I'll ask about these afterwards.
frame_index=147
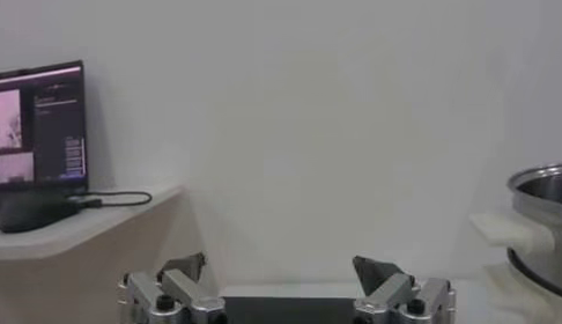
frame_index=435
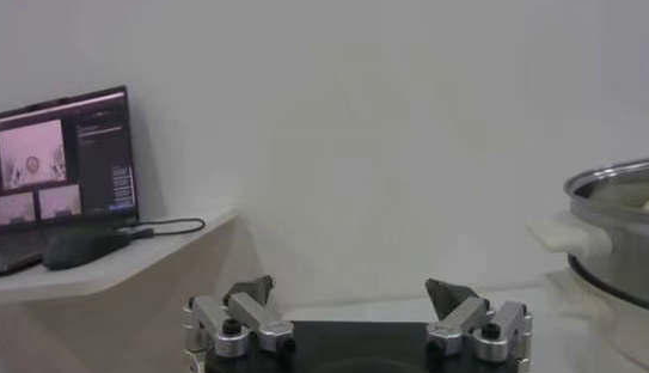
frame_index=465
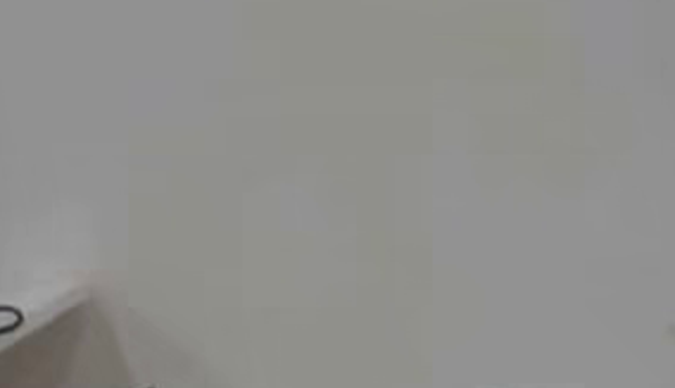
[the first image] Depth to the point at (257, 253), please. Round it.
73 centimeters or so.
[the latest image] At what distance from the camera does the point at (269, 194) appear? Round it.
Roughly 70 centimeters from the viewpoint.
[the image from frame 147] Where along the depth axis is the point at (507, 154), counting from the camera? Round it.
It's 63 centimeters away.
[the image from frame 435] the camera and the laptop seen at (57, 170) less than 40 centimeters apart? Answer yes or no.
no
